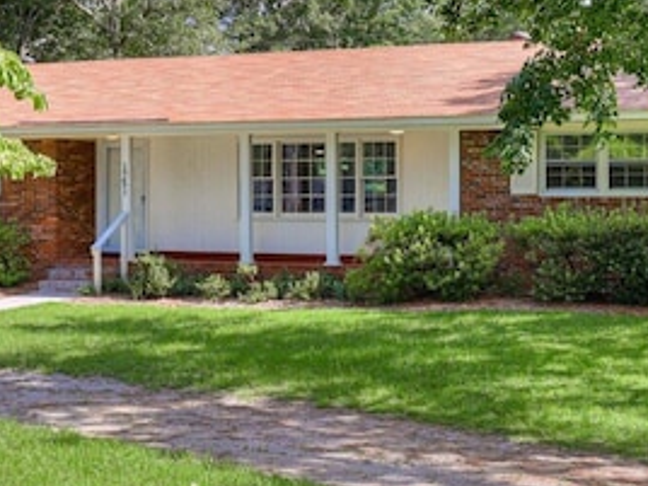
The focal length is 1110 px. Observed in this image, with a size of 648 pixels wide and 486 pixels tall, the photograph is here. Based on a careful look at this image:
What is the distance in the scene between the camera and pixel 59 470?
270 inches

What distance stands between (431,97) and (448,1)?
24.8 ft

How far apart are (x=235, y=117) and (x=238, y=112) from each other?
38 cm

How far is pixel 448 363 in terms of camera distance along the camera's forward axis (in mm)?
10930

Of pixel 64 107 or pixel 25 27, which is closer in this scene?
pixel 64 107

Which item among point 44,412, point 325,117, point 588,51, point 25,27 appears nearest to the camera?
point 44,412

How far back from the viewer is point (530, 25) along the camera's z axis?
1128 centimetres

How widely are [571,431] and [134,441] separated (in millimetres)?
3241

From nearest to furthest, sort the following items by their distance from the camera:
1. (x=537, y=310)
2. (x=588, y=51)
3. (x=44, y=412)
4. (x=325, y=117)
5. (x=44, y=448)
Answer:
(x=44, y=448)
(x=44, y=412)
(x=588, y=51)
(x=537, y=310)
(x=325, y=117)

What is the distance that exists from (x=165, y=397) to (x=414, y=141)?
9.52 m

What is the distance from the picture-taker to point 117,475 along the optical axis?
6.75 meters

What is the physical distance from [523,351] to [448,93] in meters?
7.31

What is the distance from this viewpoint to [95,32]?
3621 cm

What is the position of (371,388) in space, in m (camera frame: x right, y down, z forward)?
(0.42, 1.30, 9.99)

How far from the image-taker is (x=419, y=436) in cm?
828

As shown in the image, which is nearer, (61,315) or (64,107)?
(61,315)

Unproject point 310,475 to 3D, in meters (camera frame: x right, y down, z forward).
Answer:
(-0.09, 1.47, 7.04)

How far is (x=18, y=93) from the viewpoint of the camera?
18.8ft

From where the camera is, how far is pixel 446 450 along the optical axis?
7.83m

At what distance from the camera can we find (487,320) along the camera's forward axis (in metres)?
13.8

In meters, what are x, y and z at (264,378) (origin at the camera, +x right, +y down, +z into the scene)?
(-0.56, 1.28, 10.47)

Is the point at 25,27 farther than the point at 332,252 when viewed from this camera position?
Yes

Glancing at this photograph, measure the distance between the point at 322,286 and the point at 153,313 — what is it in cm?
290
